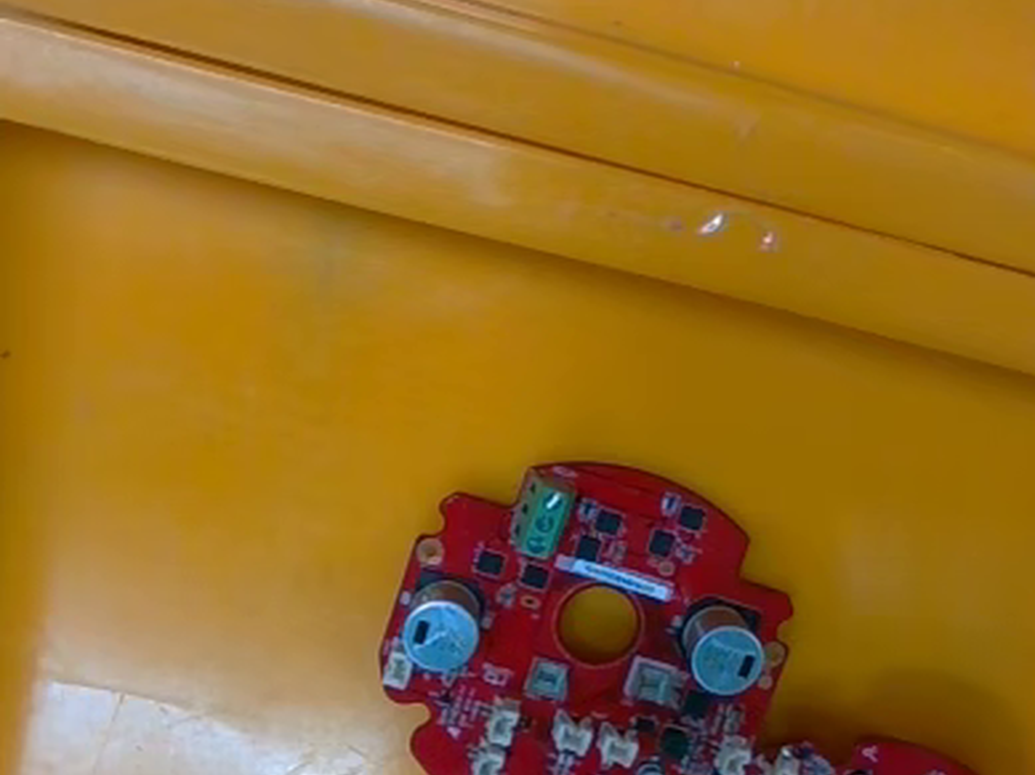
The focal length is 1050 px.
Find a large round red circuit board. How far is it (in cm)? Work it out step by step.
Location: (520, 725)
Opposite edges: (399, 590), (765, 712)
Size in the image = √((765 − 399)² + (712 − 590)²) = 386 px
Real size ≈ 9.2 cm
Depth = focal length × real size ÷ size in the image = 1050 × 9.2 ÷ 386 = 25.0 cm
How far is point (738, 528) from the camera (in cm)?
24.4
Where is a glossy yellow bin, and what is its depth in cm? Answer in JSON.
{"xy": [357, 67], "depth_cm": 15.4}
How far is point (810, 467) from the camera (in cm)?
24.2
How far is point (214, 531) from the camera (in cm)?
24.3
